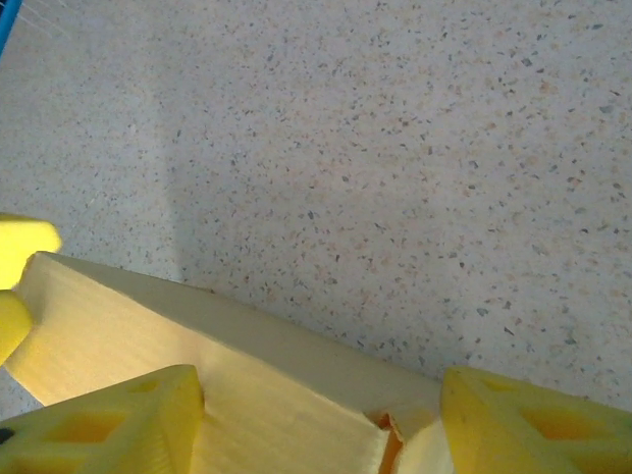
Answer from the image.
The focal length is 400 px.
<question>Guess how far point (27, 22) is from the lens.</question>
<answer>49.0 centimeters</answer>
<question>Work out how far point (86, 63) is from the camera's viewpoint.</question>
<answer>38.7 centimeters</answer>
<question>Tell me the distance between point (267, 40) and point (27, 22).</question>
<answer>41.7 centimeters</answer>
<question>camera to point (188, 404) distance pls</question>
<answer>8.7 centimeters</answer>
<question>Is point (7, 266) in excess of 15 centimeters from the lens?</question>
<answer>yes</answer>
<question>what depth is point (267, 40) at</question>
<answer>26.6 centimeters</answer>
